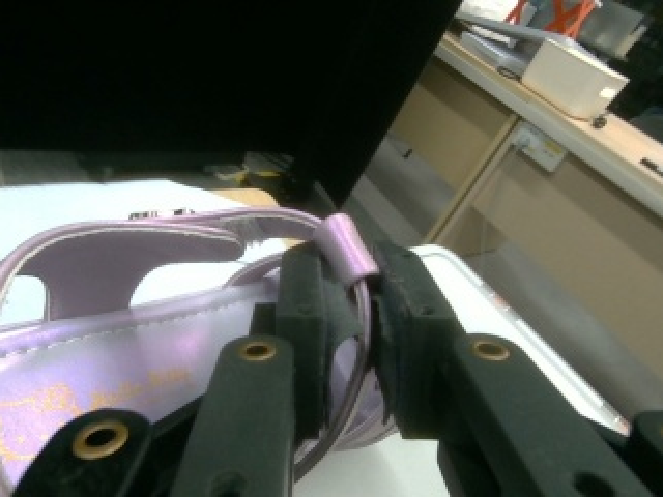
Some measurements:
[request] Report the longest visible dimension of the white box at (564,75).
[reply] 0.27 m.
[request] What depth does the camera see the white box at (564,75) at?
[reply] 1.40 m.
